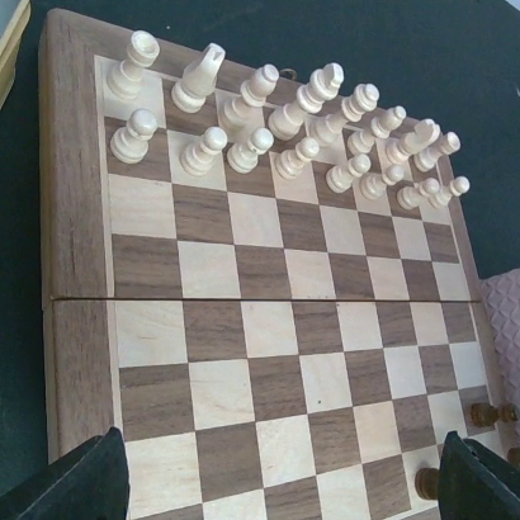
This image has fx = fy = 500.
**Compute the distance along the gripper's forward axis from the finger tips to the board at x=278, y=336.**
Roughly 5.7 inches

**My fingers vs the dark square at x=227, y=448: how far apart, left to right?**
Left by 1.0 inches

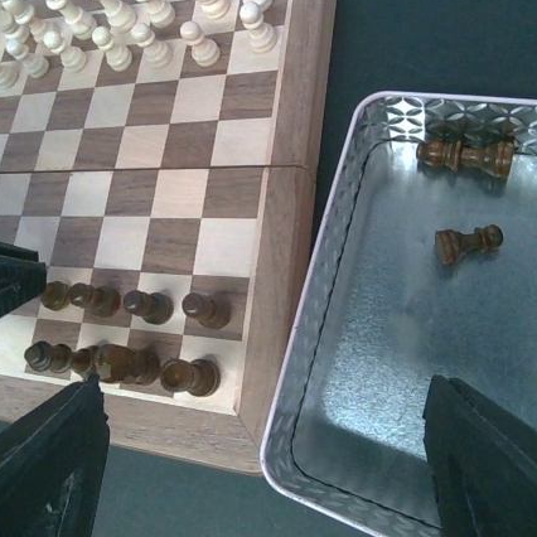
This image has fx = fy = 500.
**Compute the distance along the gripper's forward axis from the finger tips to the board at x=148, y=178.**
Roughly 7.4 inches

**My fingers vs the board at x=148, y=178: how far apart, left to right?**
Left by 2.5 inches

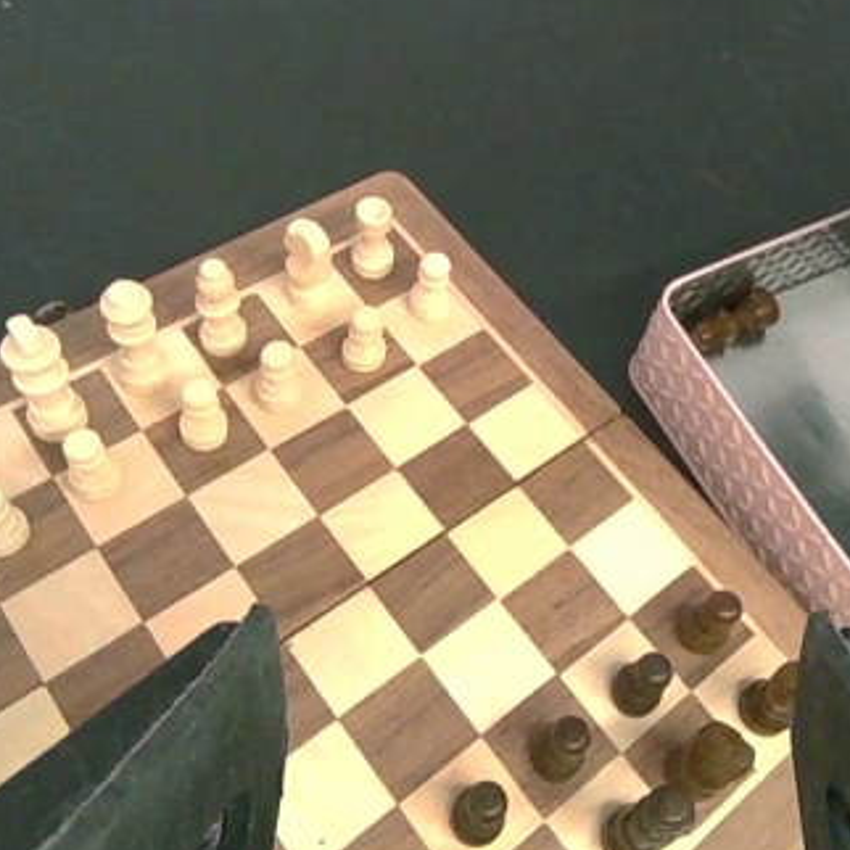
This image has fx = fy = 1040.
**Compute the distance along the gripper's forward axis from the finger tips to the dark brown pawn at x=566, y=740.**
Roughly 5.3 inches

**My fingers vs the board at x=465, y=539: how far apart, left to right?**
Left by 1.1 inches

